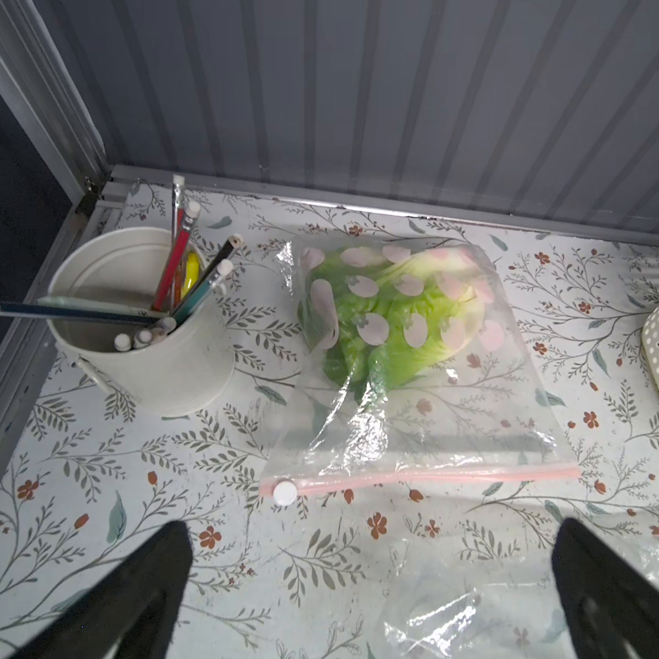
fingers to the chinese cabbages at (x=391, y=320) forward along the tool axis:
19.0 cm
the chinese cabbages at (x=391, y=320) left/right of gripper:
right
